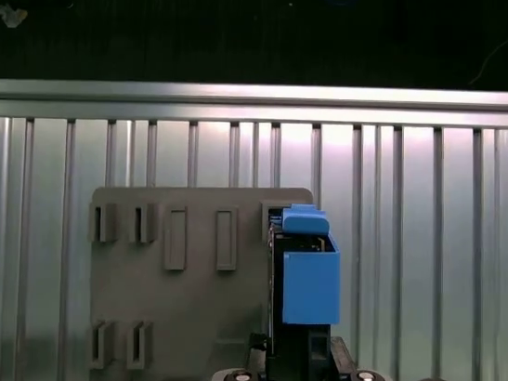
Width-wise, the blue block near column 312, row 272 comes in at 1.9 cm.
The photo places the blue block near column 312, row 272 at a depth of 12.7 cm.
